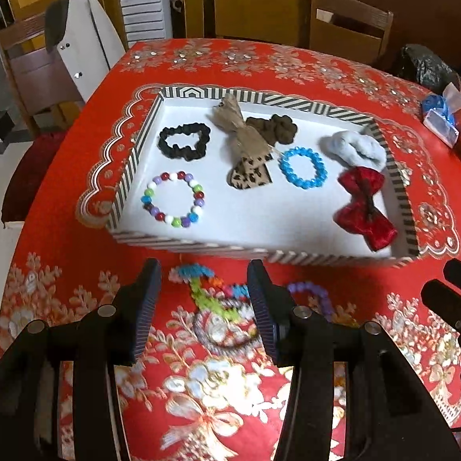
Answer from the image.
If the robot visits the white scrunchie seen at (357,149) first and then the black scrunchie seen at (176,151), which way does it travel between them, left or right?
Left.
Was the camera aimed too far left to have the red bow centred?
Yes.
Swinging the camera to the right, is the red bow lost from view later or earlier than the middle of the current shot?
Later.
